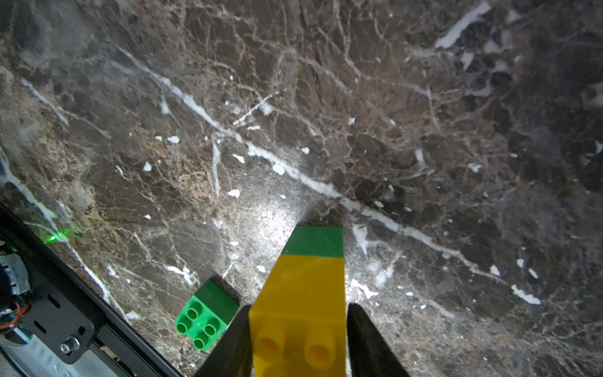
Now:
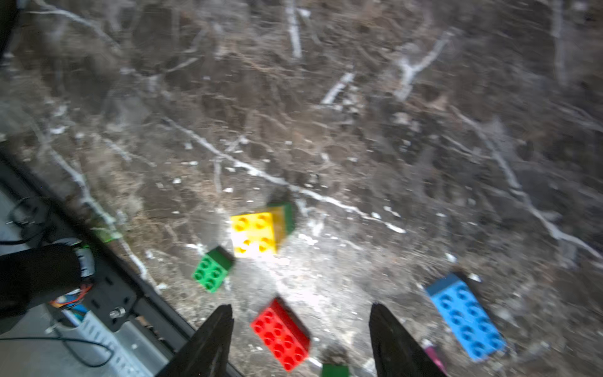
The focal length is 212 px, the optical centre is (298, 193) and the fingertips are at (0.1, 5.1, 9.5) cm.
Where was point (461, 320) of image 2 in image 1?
out of view
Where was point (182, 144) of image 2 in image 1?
[154, 104]
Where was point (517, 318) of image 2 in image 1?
out of view
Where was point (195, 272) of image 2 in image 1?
[178, 318]
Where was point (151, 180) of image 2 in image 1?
[105, 161]
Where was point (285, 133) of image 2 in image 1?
[346, 101]
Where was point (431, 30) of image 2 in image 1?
out of view
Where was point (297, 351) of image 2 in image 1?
out of view
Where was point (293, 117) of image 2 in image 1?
[367, 70]
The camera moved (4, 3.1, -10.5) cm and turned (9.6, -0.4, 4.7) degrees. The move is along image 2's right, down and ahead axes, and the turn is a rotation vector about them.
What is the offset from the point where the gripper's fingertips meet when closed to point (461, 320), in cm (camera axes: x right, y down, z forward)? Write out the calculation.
Same point in image 1: out of view, so can't triangulate
Depth by eye ≈ 19.4 cm
Right of the camera ≈ 15.0 cm
Down from the camera ≈ 10.8 cm
From the fingertips = (right, down, depth) - fingertips = (15.0, 10.8, 19.4) - (0.1, 5.1, 9.5) = (14.9, 5.7, 9.9) cm
Is that point where the fingertips would close? no
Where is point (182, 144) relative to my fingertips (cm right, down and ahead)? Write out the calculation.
Same point in image 1: (154, 104)
Lens distortion: small
With the camera's turn undone = (154, 104) rotated by (-9.6, 0.4, -4.7) degrees = (158, 155)
Disparity in x = 158 - 182 = -24 px
Pixels from centre = 158 - 298 = -140 px
Depth = (focal length · move right - pixels from centre · move ahead) / disparity = (212 · 4 - (-140) · (-10.5)) / (-24) = (848 - 1470) / (-24) = -622 / (-24) = 25.9 cm
Right of the camera ≈ -14.2 cm
Down from the camera ≈ -5.5 cm
From the fingertips = (right, down, depth) - fingertips = (-14.2, -5.5, 25.9) - (0.1, 5.1, 9.5) = (-14.3, -10.6, 16.4) cm
Is that point where the fingertips would close? no
